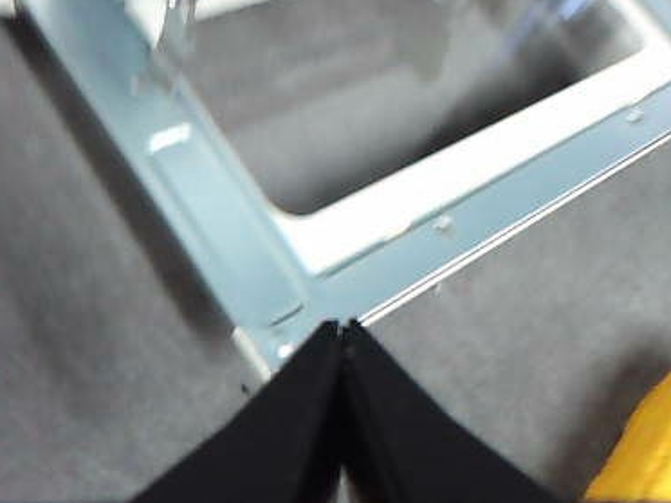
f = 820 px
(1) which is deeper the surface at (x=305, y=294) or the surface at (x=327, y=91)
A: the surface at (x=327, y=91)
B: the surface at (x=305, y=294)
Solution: A
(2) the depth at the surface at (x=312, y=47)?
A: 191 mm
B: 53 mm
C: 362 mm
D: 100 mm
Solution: C
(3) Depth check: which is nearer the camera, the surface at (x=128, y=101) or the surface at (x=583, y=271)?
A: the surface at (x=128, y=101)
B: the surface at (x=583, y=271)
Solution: A
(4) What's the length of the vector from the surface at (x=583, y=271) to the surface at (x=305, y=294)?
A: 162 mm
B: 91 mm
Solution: A
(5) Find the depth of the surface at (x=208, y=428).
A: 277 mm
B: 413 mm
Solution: A
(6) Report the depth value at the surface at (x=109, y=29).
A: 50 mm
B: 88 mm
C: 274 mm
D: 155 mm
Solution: C
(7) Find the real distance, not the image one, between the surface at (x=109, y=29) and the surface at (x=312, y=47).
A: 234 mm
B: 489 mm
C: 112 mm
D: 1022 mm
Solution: C
